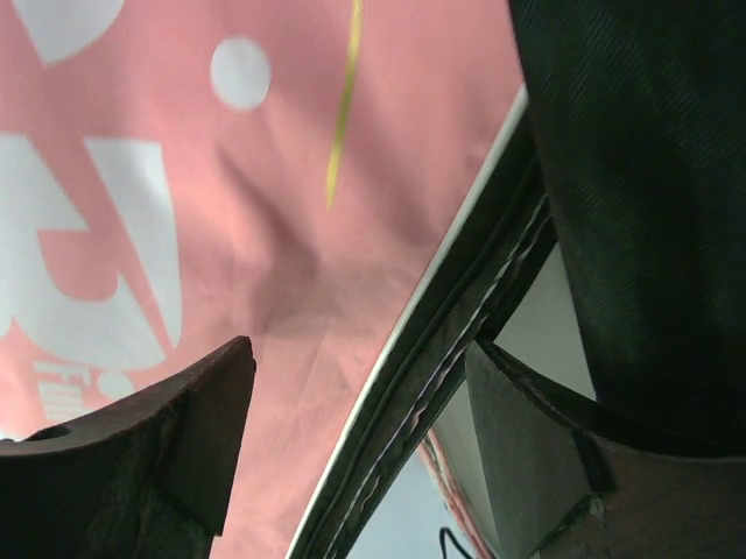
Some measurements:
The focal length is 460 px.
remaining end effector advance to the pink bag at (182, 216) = 11 mm.
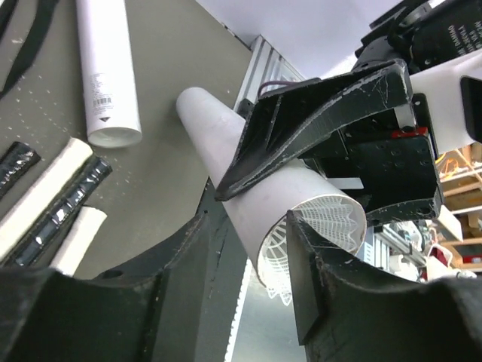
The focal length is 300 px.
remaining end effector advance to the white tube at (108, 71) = 259 mm.
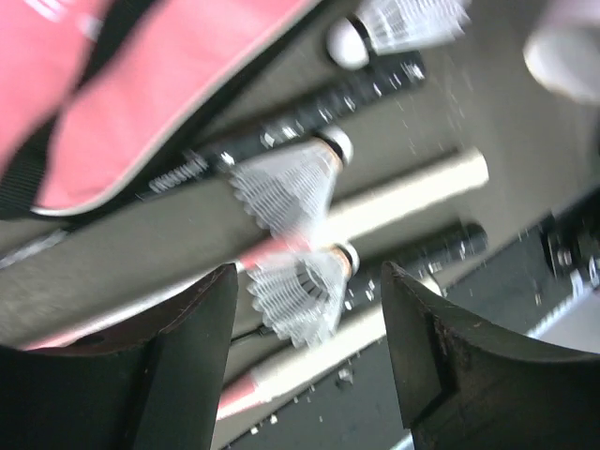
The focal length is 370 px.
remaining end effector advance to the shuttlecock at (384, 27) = 158 mm.
